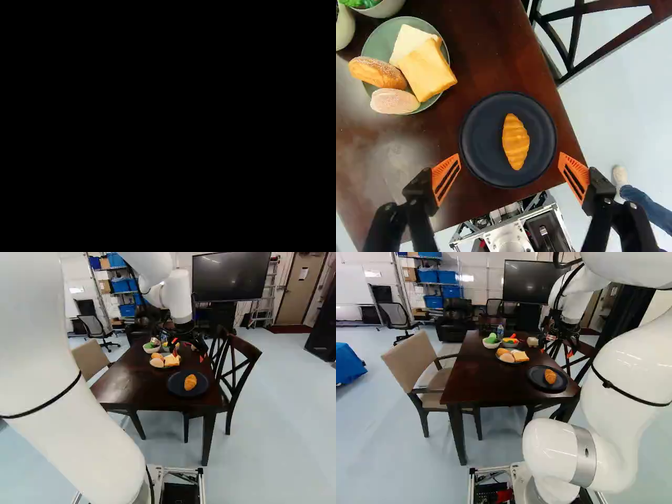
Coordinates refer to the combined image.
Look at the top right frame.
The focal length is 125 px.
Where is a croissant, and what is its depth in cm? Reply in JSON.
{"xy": [515, 141], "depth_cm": 30.1}
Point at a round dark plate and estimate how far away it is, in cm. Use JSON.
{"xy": [479, 157], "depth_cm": 34.7}
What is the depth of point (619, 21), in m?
0.98
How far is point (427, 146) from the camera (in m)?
0.36
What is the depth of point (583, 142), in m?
1.07
